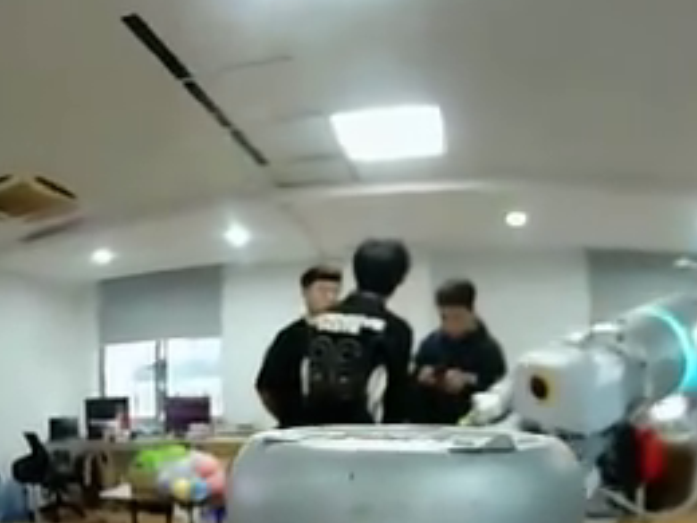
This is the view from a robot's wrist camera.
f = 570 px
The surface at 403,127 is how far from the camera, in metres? 3.24 m
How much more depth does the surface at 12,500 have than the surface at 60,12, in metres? 2.15 m
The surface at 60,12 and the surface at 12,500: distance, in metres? 4.16 m
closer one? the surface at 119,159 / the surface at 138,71 the surface at 138,71
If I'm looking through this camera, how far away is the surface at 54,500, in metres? 4.28 m
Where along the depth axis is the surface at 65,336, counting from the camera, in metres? 5.21 m
